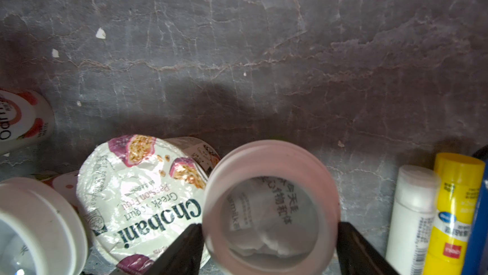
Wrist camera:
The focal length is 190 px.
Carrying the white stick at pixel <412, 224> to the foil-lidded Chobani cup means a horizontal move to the left in the frame.
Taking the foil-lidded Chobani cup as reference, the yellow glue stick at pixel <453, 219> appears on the right side in the photo.
